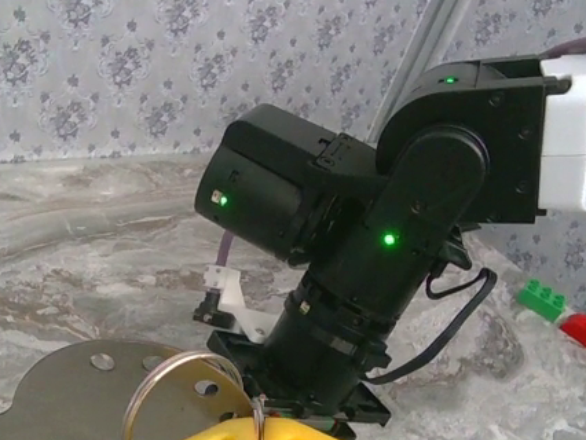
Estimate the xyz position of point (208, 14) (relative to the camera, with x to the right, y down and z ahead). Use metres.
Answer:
(-0.099, -0.237, 0.630)

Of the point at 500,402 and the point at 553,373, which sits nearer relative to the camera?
the point at 500,402

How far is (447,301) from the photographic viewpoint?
613mm

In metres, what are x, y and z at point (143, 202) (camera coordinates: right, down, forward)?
(-0.162, -0.019, 0.575)

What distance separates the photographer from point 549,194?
0.747 ft

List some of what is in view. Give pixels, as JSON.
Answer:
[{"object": "keyring", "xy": [134, 398]}]

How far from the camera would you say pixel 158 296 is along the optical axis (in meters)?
0.466

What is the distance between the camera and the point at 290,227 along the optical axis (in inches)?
10.82

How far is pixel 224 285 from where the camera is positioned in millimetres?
357

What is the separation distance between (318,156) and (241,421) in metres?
0.198

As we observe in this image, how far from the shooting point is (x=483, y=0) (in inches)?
32.57

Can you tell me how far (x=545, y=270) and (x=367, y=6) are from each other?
17.79 inches

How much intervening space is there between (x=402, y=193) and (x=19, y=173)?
1.466 feet

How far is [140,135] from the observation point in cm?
66.9

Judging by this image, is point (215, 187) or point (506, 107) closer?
point (506, 107)

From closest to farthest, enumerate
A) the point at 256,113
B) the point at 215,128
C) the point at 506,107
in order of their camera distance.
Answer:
the point at 506,107
the point at 256,113
the point at 215,128

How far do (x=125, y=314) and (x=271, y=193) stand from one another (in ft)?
0.738

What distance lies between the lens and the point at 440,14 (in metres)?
0.854
